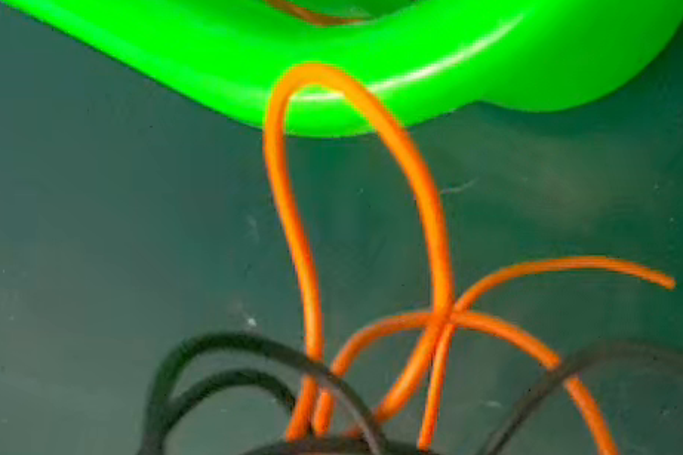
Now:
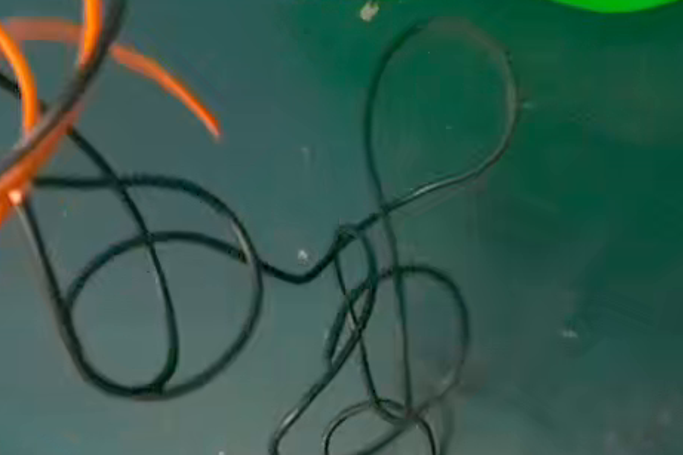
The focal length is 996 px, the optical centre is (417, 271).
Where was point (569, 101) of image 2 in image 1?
[494, 187]
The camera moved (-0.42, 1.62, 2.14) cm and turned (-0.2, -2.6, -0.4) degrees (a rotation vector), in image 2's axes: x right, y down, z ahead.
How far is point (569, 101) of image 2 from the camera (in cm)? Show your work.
Match in image 1: (494, 187)
Lens distortion: small, but non-square pixels can throw off triangulation
Depth by eye: about 23.0 cm
